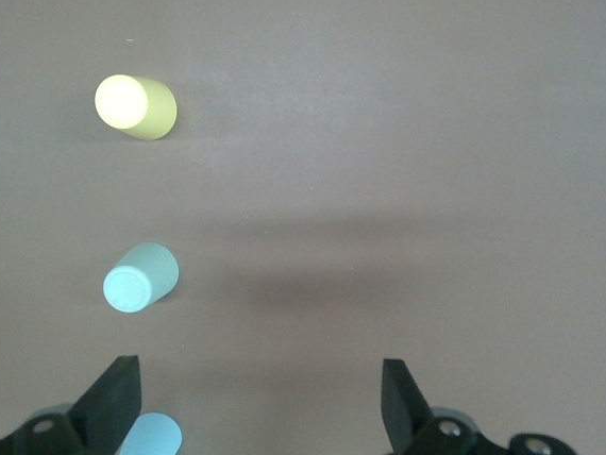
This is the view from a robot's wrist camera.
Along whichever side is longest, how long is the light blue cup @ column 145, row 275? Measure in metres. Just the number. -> 0.098
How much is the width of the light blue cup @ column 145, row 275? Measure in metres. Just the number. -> 0.063
